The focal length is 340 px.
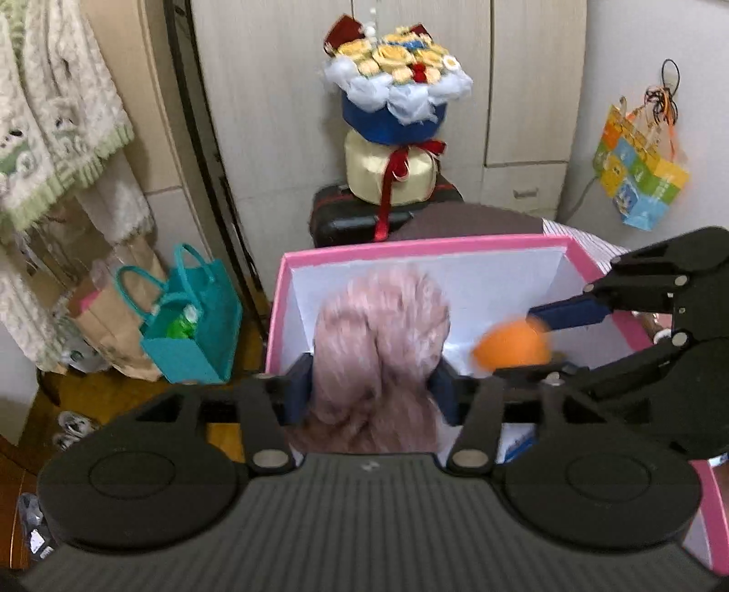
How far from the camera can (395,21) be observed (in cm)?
60.3

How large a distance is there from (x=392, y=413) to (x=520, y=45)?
950mm

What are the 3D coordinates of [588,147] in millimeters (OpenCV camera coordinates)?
(695, -420, 845)

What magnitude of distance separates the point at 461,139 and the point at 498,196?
0.807ft

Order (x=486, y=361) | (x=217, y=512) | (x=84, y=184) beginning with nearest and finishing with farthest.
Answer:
(x=217, y=512), (x=486, y=361), (x=84, y=184)

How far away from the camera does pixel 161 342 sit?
2.173 ft

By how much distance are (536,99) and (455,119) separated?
0.875ft

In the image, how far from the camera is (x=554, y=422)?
0.068 meters

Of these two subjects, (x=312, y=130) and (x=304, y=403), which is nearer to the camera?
(x=304, y=403)

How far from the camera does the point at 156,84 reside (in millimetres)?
649

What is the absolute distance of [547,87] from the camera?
0.756 meters

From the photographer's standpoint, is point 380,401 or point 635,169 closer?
point 380,401

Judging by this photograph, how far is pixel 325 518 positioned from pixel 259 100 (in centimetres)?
80.9

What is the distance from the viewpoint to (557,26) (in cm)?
62.6

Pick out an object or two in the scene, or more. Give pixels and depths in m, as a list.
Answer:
- open pink box (410, 248): 0.211 m

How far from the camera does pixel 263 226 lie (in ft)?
2.937

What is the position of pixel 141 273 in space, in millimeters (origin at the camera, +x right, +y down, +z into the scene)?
(-605, -21, 765)

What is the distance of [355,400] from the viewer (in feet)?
0.382
